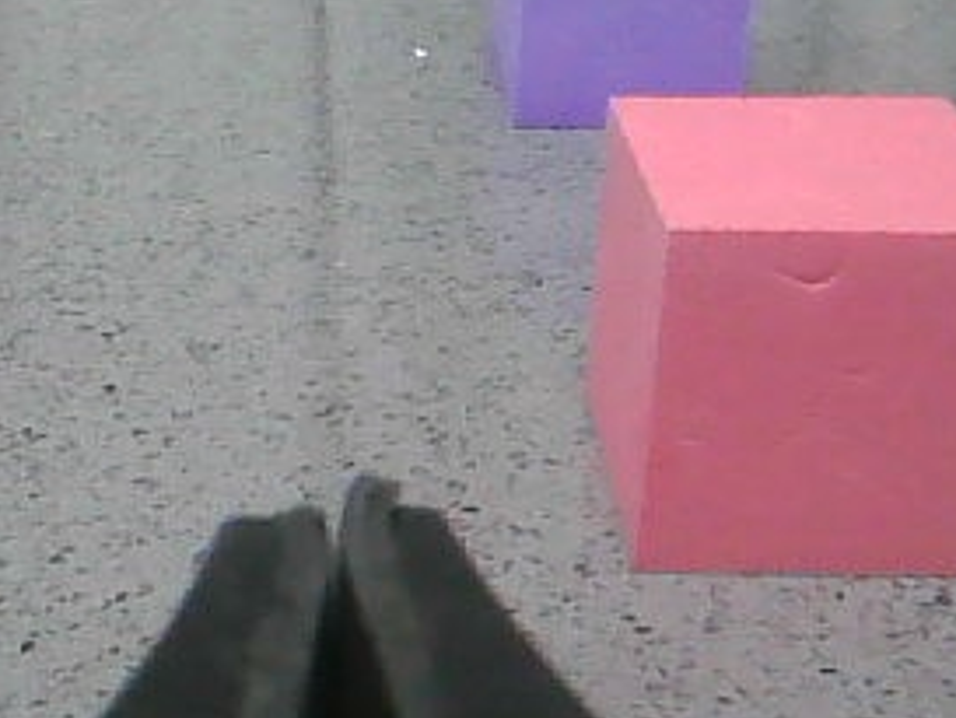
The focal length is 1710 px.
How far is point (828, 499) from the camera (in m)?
0.265
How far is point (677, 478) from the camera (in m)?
0.265
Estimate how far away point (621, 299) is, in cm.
28.8
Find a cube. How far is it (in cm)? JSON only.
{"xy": [835, 278], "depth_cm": 25.1}
